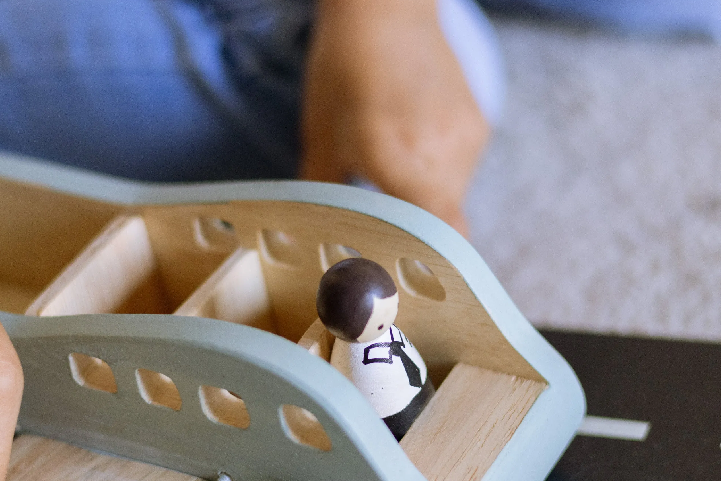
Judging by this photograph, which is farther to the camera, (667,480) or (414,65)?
(414,65)

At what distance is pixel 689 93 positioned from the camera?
2.98ft

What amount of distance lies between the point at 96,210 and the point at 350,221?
15 cm

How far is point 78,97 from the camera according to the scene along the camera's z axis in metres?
0.81

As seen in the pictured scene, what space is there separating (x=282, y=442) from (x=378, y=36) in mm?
322

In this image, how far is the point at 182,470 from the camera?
0.51 meters

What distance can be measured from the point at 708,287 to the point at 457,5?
0.95ft

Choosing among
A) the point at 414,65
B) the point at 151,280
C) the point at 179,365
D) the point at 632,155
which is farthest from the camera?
the point at 632,155

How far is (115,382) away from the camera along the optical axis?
1.64 ft

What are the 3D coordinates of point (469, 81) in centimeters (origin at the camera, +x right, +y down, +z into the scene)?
(8, -11, 85)

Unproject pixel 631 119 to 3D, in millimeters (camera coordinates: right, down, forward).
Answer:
(198, -88, 889)

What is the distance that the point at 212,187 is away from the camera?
0.55 metres

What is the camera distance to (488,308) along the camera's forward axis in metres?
0.50

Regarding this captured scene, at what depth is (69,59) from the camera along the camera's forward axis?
794mm

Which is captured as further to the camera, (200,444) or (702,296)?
(702,296)

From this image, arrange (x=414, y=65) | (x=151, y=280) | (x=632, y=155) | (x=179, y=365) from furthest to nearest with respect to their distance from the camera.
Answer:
(x=632, y=155)
(x=414, y=65)
(x=151, y=280)
(x=179, y=365)

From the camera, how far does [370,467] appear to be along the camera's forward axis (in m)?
0.45

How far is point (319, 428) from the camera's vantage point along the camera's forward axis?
471mm

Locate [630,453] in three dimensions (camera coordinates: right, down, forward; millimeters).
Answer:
(127, 100, 566)

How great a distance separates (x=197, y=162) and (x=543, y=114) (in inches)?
10.3

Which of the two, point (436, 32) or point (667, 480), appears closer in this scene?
point (667, 480)

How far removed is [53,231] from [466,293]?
23 centimetres

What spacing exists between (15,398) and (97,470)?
7cm
